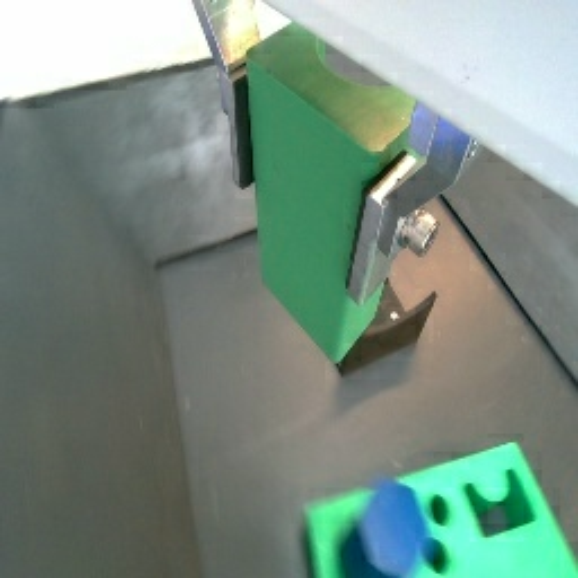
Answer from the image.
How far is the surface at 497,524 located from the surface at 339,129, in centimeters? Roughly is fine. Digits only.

40

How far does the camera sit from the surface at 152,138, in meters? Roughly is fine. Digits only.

0.52

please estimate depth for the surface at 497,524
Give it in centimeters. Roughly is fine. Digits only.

37

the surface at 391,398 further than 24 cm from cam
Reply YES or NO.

YES.

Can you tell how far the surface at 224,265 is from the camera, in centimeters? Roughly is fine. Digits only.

55

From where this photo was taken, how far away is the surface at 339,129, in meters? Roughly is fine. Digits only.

0.12

